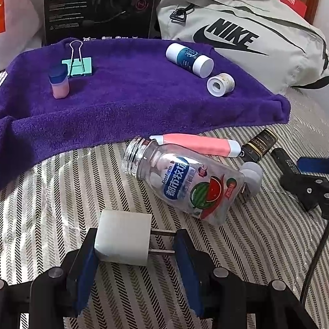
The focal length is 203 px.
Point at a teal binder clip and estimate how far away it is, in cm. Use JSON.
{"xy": [77, 65], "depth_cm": 23.2}
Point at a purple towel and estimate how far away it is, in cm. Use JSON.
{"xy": [140, 102], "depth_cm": 15.3}
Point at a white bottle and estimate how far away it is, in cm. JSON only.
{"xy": [188, 57], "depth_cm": 25.7}
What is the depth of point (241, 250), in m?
0.125
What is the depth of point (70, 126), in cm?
14.5
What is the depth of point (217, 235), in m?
0.132
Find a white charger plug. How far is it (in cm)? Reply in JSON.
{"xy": [124, 242], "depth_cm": 10.0}
